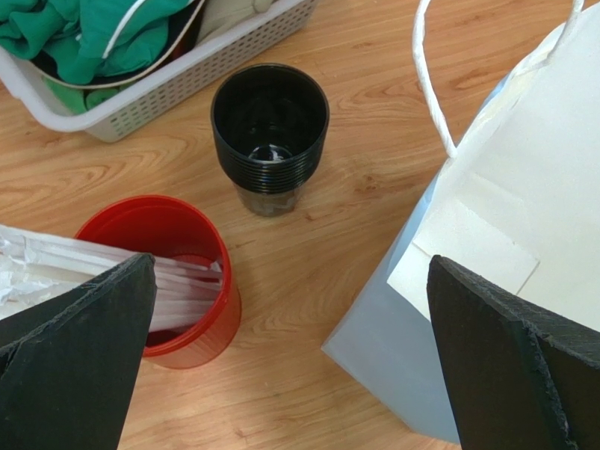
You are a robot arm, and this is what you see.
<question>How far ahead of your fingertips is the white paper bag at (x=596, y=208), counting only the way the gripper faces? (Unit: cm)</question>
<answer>The white paper bag at (x=596, y=208): 15.6 cm.</answer>
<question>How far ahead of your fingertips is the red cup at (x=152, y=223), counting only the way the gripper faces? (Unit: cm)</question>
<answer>The red cup at (x=152, y=223): 14.4 cm.</answer>
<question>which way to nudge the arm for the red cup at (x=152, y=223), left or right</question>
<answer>Easy: left.</answer>
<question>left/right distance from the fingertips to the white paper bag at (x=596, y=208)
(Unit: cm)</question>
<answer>About 23.1 cm right.</answer>
